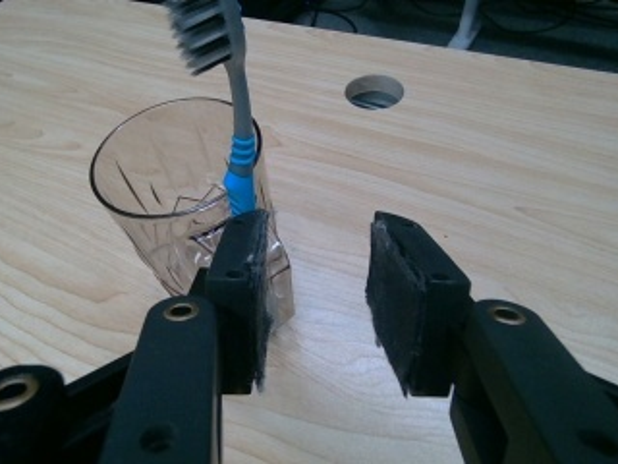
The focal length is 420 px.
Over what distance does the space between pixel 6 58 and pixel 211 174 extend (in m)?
0.390

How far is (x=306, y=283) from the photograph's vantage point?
254mm

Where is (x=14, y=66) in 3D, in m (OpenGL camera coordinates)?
(-0.325, 0.183, -0.442)

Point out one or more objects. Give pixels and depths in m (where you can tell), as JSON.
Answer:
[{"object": "clear cut-glass tumbler", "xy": [167, 203]}, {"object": "toothbrush", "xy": [236, 145], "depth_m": 0.141}]

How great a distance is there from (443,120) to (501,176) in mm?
68

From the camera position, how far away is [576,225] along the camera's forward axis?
0.875ft

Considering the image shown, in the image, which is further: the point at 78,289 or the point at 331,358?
the point at 78,289

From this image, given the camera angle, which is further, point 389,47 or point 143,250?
point 389,47

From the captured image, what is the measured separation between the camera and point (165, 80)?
400 mm

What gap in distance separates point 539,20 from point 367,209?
178.7 cm

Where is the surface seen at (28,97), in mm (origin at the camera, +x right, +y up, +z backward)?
(-281, 134, -401)

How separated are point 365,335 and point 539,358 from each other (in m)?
0.173

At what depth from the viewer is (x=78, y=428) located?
0.193 feet

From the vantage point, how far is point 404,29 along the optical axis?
1.662 meters

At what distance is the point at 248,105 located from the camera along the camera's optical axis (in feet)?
0.436

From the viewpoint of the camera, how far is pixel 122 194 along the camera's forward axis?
0.667 feet

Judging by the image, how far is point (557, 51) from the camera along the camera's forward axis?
152.0 cm
